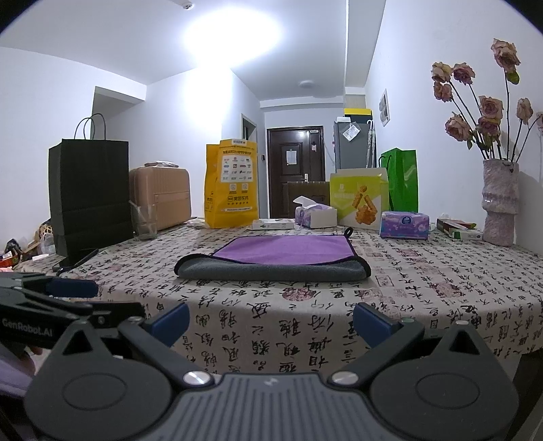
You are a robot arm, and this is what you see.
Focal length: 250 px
Q: For pixel (218,52) and pixel (433,286), which is farther from the camera?
A: Pixel (218,52) is the more distant one.
Q: What's the range from the camera to pixel (296,345)?
A: About 27.5 centimeters from the camera.
Q: Work out how far pixel (170,65) is from the camera's viewpoint.
A: About 270.5 centimeters.
Q: the depth at pixel (345,49)?
A: The depth is 231.0 centimeters.
Q: What's the camera depth reading for pixel (212,357)?
A: 30.7 centimeters, roughly.
Q: From this vantage point, how far off is pixel (143,171)?
A: Roughly 75.1 centimeters.
